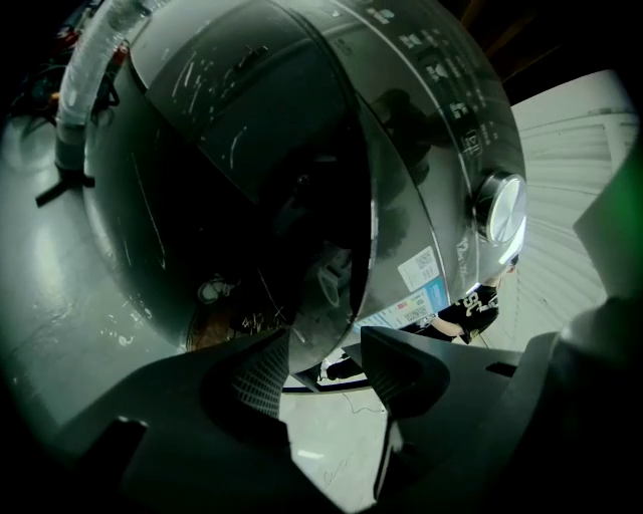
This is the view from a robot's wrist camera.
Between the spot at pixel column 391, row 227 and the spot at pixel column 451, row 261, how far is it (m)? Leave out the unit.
0.073
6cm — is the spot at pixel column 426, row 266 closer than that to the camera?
No
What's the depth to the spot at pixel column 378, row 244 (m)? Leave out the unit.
0.107
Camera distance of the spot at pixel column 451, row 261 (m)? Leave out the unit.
0.112
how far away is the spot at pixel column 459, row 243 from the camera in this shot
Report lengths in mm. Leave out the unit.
103
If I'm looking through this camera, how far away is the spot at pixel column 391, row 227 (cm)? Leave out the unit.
10.0
